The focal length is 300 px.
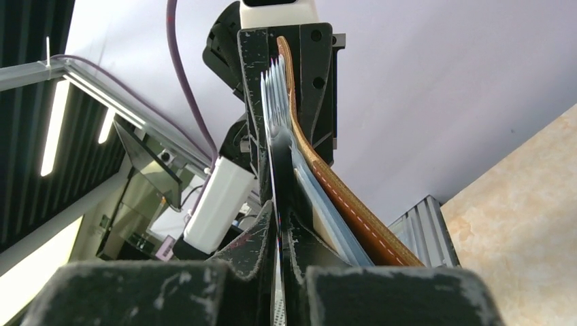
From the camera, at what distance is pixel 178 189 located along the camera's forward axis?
663 mm

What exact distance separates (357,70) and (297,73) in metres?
0.425

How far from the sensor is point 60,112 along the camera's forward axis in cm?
272.8

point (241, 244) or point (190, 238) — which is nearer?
point (241, 244)

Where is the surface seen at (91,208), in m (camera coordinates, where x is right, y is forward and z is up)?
(-2.789, 4.121, -0.620)

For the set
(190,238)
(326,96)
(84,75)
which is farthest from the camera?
(84,75)

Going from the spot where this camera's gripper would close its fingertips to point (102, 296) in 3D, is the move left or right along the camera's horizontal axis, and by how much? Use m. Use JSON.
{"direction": "left", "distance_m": 0.016}

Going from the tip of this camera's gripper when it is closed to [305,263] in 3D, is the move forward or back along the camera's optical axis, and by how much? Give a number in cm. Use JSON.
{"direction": "back", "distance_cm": 7.5}

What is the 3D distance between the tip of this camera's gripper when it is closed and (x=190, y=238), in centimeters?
33.3

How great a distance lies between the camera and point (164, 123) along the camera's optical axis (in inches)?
30.18

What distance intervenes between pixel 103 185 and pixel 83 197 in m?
0.324

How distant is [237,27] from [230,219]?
0.254 metres

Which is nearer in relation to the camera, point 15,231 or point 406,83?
point 406,83

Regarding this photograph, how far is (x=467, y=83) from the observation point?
55.1 centimetres

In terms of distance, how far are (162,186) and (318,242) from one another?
0.768 metres

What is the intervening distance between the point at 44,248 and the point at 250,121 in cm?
464.6

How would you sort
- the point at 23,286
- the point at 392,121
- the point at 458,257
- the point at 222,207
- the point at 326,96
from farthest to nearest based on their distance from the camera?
1. the point at 23,286
2. the point at 392,121
3. the point at 458,257
4. the point at 222,207
5. the point at 326,96

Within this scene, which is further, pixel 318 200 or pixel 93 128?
pixel 93 128

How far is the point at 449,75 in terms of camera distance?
55.1 cm

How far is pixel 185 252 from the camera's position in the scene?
44.0cm

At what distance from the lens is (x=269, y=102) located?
133 millimetres

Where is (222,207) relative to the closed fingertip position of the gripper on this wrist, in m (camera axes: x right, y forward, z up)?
(-0.086, 0.255, -0.038)

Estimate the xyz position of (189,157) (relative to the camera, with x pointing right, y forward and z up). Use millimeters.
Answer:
(-261, 774, 19)

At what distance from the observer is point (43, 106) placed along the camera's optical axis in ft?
8.312

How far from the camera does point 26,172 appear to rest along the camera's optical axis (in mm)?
2815

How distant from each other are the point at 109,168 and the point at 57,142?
1481 millimetres

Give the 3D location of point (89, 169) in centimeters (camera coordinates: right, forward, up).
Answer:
(-265.2, 387.9, -5.8)
